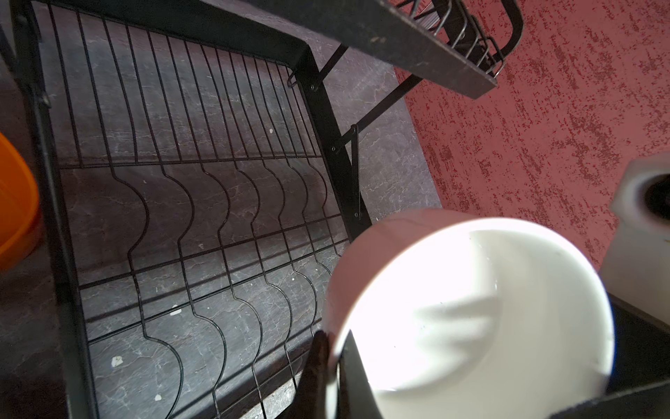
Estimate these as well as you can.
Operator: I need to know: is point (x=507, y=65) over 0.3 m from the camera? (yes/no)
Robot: yes
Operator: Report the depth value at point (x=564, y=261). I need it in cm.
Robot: Looks like 8.7 cm.
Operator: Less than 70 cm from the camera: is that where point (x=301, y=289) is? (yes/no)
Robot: yes
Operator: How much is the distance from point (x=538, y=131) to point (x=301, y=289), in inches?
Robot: Around 23.3 in.
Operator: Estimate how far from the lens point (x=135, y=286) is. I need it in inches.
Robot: Somewhere near 7.9 in.
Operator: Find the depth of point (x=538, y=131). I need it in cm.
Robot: Point (x=538, y=131) sits about 51.2 cm away.
